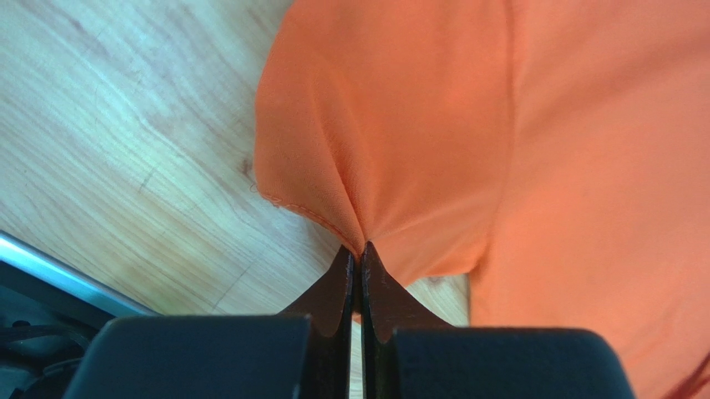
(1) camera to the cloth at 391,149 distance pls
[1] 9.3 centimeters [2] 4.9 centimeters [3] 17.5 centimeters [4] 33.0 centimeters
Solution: 3
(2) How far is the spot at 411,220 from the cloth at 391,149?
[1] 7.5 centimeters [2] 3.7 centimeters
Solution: 2
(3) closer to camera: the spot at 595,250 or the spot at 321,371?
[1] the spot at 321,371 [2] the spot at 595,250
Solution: 1
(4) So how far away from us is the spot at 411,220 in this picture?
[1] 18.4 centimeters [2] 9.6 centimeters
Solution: 1
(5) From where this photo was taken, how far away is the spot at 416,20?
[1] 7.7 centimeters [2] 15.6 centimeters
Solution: 2
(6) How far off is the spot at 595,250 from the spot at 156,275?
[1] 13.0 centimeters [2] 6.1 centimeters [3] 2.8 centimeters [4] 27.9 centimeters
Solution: 4
